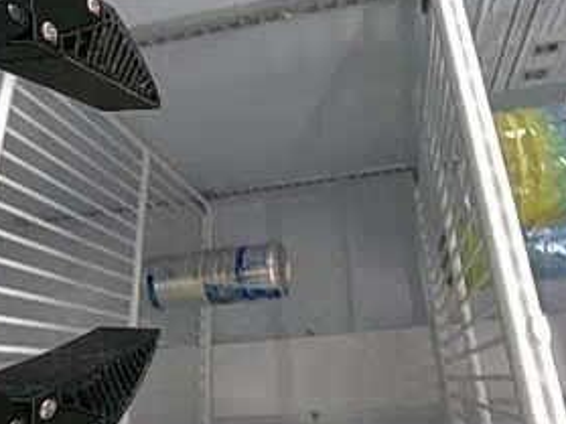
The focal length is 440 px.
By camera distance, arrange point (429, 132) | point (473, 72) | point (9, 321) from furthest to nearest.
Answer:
1. point (429, 132)
2. point (9, 321)
3. point (473, 72)

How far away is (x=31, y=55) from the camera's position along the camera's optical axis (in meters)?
0.13

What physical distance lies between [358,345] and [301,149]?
23.4 cm

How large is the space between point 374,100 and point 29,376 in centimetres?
35.8

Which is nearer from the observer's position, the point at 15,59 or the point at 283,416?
the point at 15,59

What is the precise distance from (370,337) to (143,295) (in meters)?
0.25

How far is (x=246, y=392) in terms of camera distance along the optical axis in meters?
0.52

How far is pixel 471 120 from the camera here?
0.642 feet

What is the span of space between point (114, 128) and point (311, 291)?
0.29 metres

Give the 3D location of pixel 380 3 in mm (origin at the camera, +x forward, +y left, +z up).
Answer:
(301, -68, 145)

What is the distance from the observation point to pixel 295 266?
574 millimetres

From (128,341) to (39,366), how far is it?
3.2 centimetres

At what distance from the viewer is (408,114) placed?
1.420 ft

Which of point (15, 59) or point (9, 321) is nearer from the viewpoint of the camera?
point (15, 59)

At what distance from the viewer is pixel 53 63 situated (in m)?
0.13

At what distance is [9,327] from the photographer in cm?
65.9

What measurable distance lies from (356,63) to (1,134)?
25.8 cm

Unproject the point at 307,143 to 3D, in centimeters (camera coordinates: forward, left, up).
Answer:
(47.8, -2.7, 7.5)

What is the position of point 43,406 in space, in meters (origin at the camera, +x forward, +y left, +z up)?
(0.112, 0.059, -0.048)

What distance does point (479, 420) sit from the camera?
296 millimetres

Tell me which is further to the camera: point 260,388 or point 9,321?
point 260,388

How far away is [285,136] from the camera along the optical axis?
465mm

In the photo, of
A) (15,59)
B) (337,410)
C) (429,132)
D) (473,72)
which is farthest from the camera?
(337,410)
